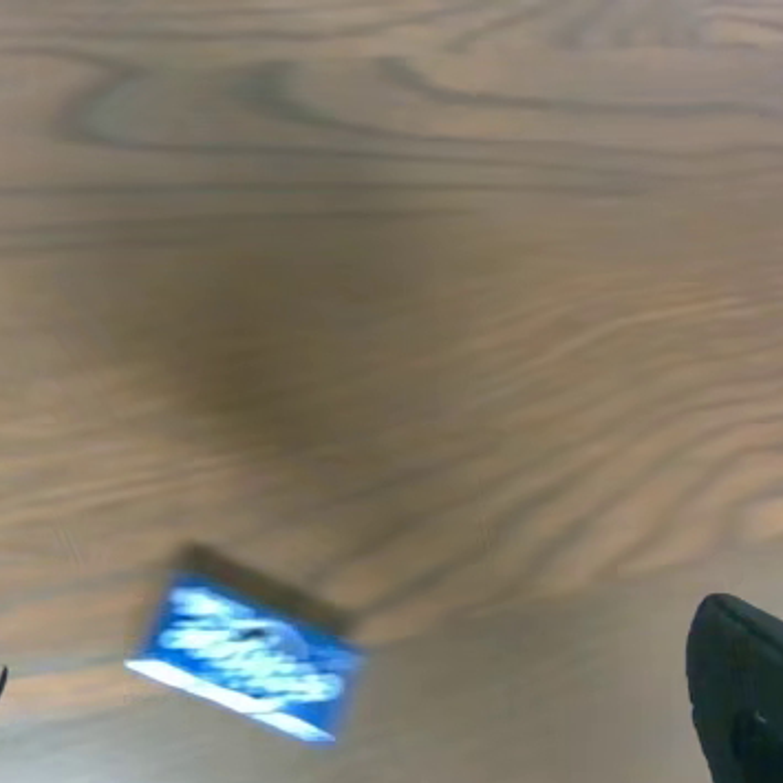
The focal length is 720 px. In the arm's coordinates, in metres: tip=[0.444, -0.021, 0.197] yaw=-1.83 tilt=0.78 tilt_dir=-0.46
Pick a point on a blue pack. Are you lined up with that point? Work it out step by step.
Blue pack: at (230, 651)
Where the gripper would land, going straight down: (230, 647)
Gap right in the image ≈ 0.000 m
Gap up in the image ≈ -0.001 m
Image right, in the arm's axes = (cos(yaw), sin(yaw)) = (cos(-1.83), sin(-1.83)) = (-0.256, -0.967)
Image up, in the arm's axes = (-sin(yaw), cos(yaw)) = (0.967, -0.256)
Move = gap right × image right + gap up × image up = 0.000 × (-0.256, -0.967) + (-0.001) × (0.967, -0.256) = (-0.001, 0.000) m
Goal = tip + move = (0.444, -0.021) + (-0.001, 0.000) = (0.443, -0.021) m
Distance to move = √((-0.001)² + 0.000²) = 0.001 m
Lined up (within 0.02 m)? 0.001 < 0.02, so yes
